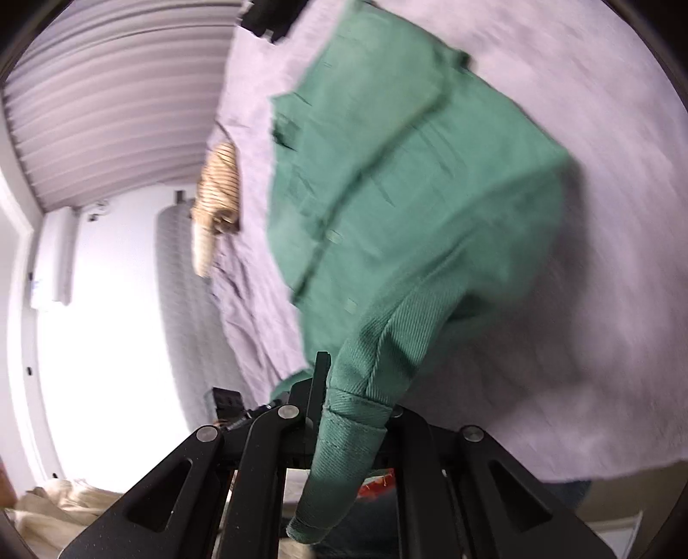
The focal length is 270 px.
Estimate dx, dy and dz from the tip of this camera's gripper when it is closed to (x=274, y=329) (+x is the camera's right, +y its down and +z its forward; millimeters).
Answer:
(-192, 76, 660)

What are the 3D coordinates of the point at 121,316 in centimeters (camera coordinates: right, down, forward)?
(-148.5, 16.6, 137.6)

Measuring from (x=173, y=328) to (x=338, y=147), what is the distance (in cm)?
155.7

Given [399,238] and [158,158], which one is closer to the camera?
[399,238]

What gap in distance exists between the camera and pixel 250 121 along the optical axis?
0.664 meters

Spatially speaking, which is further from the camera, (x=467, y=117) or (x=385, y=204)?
(x=385, y=204)

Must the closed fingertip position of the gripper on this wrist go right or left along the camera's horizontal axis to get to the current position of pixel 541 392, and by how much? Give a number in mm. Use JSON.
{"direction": "right", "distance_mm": 149}

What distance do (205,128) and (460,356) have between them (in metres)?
2.223

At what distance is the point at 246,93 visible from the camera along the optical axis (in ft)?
2.198

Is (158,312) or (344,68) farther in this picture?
(158,312)

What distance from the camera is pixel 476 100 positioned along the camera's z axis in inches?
5.54

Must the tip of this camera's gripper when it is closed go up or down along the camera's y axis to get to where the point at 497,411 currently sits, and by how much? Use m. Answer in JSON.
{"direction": "down", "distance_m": 0.065}

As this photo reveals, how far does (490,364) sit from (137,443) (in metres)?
1.925

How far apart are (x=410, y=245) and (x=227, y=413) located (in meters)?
0.380

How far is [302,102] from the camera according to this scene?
0.351 m

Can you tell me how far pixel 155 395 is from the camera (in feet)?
4.282

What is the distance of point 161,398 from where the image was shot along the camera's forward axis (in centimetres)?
131.3

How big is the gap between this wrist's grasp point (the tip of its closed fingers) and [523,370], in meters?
0.143

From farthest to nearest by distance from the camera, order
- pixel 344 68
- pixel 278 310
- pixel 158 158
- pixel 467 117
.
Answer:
pixel 158 158
pixel 278 310
pixel 344 68
pixel 467 117

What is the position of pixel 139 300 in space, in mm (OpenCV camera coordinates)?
(-1371, 57, 1470)

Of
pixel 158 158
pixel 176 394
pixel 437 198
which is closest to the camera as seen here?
pixel 437 198

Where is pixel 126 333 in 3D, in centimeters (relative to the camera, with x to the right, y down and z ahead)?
(-142.4, 27.2, 135.4)

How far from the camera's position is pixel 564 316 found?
125 millimetres

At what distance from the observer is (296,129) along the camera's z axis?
1.335 ft

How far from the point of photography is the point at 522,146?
0.416 feet

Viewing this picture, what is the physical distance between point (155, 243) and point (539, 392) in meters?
2.106

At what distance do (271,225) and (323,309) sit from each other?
274mm
